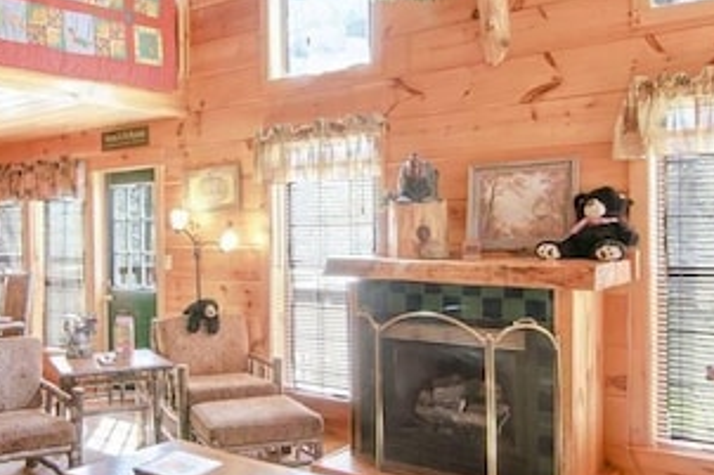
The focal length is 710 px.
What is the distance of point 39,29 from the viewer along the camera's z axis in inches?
158

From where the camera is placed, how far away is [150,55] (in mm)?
4822

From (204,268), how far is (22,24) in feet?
7.12

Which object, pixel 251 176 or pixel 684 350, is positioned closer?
pixel 684 350

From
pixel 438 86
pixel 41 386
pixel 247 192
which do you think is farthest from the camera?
pixel 247 192

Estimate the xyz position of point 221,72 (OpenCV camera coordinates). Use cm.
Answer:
(-102, -122, 517)

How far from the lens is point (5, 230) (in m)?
7.20

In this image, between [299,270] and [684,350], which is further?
[299,270]

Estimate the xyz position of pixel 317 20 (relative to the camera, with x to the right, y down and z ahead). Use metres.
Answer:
(-0.29, -1.49, 4.90)

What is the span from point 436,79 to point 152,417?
2.73 meters

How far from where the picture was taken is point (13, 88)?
13.1ft

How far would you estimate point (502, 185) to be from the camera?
405cm

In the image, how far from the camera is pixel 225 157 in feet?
16.9

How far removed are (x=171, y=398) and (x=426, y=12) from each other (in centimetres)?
273

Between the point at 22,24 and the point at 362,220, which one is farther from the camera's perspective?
the point at 362,220

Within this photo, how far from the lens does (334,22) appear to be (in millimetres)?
4826

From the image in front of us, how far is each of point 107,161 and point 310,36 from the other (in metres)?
2.22

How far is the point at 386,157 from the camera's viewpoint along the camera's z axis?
449 cm

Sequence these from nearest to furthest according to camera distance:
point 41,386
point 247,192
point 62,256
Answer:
1. point 41,386
2. point 247,192
3. point 62,256

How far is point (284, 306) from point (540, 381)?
2049 mm

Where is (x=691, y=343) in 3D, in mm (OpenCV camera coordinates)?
(1588, 520, 3742)

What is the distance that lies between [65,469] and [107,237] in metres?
2.74

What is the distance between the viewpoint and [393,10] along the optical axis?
4.46 metres
